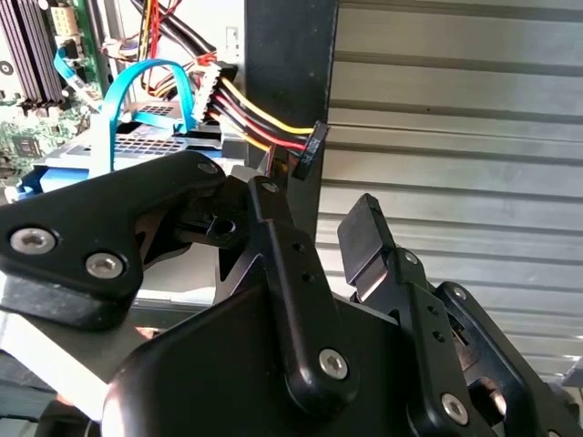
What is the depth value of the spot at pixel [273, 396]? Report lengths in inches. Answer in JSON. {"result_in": 2.4}
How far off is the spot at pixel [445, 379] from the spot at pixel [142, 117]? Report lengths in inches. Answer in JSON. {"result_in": 10.0}
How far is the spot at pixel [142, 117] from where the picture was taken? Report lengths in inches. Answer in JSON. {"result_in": 10.2}
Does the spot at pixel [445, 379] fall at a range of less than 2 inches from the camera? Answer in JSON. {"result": false}
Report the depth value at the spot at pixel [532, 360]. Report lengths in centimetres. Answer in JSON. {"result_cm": 49.4}
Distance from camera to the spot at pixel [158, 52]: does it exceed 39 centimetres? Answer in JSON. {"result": false}
